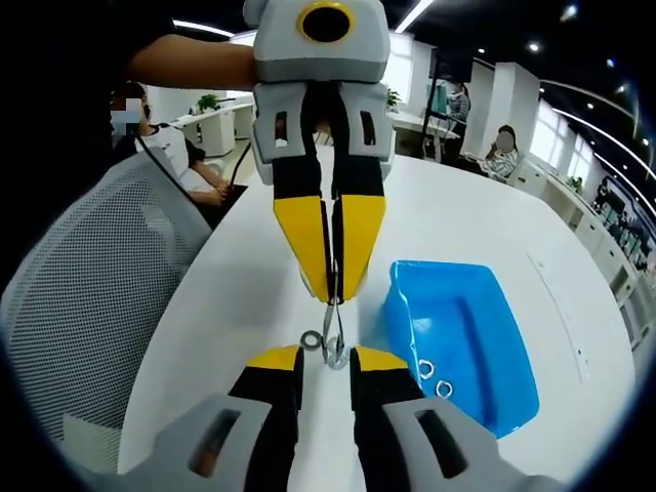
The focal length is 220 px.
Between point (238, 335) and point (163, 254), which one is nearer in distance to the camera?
point (238, 335)

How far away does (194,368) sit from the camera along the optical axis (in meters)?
0.144

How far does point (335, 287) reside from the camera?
0.307 feet

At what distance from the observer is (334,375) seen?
6.24 inches

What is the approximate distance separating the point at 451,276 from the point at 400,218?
16.6cm

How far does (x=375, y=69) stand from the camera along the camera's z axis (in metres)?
0.092

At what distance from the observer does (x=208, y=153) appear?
279.6cm

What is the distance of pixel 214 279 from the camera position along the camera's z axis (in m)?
0.223

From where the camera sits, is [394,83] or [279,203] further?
[394,83]

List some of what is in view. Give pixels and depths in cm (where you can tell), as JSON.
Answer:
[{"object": "tweezers", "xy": [333, 321]}, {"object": "blue container", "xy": [482, 328], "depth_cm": 17.8}]

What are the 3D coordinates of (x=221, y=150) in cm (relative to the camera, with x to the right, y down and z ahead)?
(-163.5, -152.5, 274.4)

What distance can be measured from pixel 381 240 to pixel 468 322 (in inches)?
6.34

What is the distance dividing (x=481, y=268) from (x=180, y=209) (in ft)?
1.239

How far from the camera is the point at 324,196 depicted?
381 millimetres

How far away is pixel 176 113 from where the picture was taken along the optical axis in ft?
7.327

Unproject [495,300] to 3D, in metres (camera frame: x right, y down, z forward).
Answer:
(0.168, 0.051, 0.168)

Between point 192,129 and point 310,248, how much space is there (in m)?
3.869

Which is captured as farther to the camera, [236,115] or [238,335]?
[236,115]
